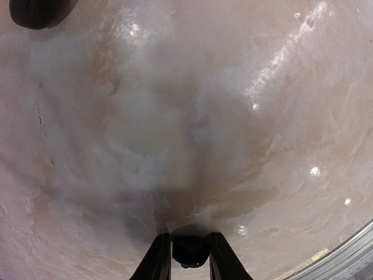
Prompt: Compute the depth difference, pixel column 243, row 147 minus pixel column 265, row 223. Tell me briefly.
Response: Around -2.1 centimeters, I think.

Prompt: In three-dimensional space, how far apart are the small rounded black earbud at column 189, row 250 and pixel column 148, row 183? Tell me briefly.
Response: 3.8 centimeters or so.

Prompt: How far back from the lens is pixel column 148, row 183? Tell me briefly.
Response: Roughly 7.4 centimeters from the viewpoint.

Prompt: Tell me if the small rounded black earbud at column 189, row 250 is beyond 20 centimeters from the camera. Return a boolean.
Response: false

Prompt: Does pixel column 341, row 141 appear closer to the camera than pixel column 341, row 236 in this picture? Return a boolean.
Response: true

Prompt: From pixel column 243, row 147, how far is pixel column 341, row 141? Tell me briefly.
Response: Looks like 4.2 centimeters.

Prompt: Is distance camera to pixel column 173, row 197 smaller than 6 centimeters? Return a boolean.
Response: false

